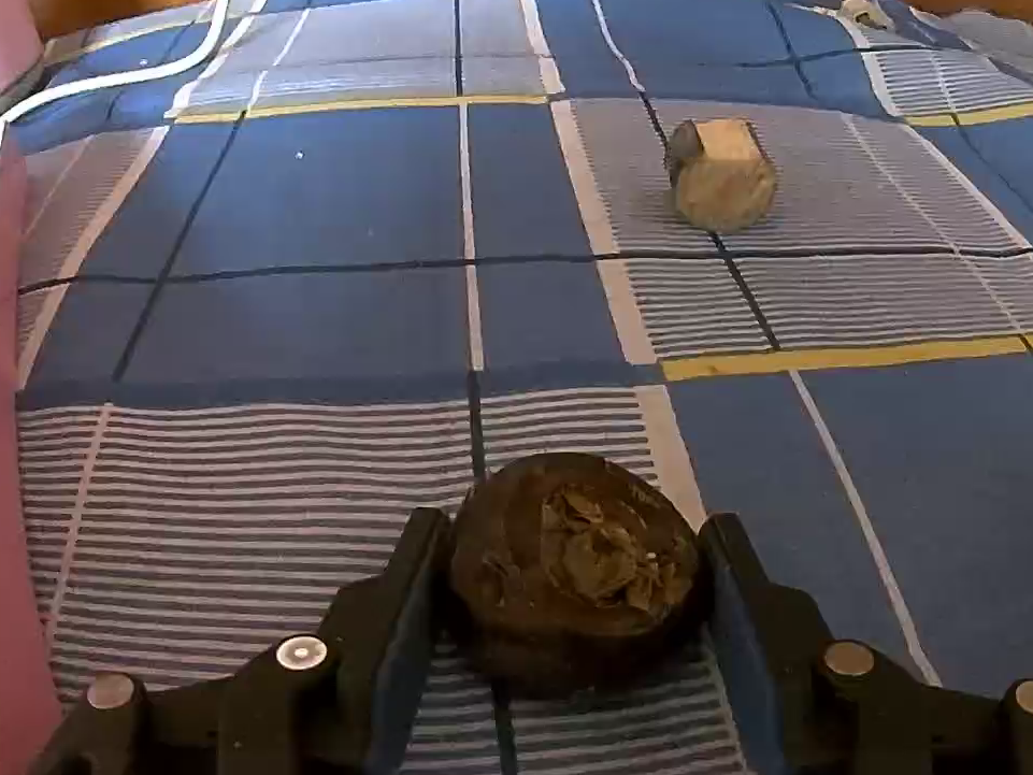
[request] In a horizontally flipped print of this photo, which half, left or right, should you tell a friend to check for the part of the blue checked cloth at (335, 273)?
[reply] Right
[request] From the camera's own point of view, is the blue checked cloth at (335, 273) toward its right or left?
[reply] Left
